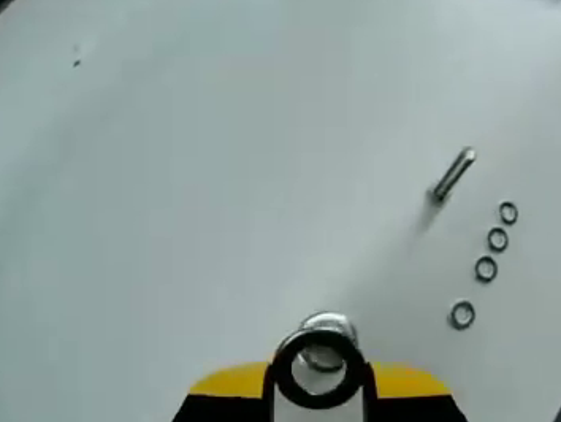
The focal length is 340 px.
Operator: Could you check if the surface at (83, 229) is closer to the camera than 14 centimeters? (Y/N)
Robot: N
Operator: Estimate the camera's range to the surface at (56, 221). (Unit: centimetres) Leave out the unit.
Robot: 25.4
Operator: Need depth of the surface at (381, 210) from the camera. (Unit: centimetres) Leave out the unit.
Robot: 22.4
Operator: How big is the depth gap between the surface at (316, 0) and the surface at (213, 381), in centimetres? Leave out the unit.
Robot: 22.7
